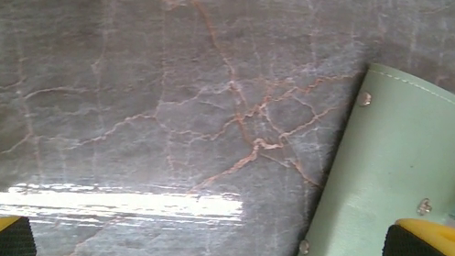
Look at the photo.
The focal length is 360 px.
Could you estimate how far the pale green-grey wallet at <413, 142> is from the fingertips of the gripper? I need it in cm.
11 centimeters
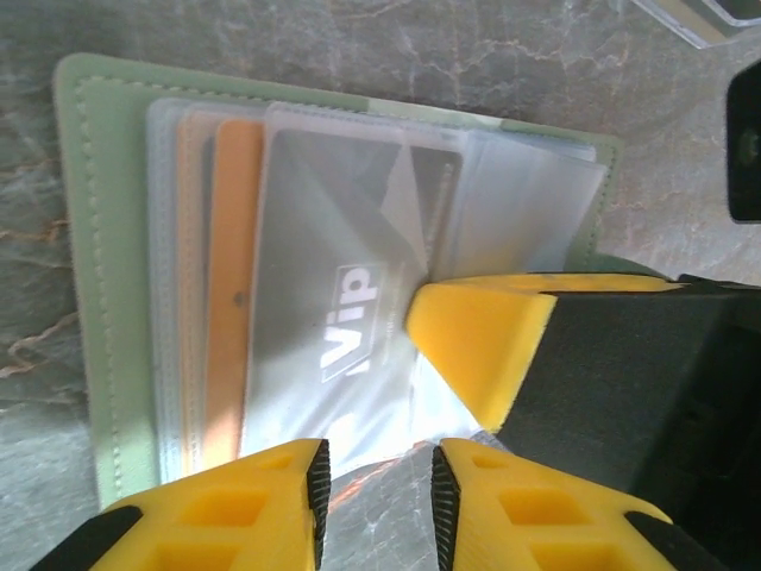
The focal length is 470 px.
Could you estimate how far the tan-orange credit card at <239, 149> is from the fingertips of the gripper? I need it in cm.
7 centimeters
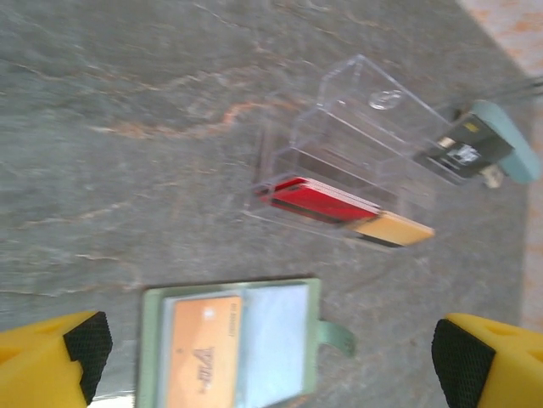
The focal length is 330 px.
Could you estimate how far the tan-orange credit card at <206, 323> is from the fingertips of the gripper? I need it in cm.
16 centimeters
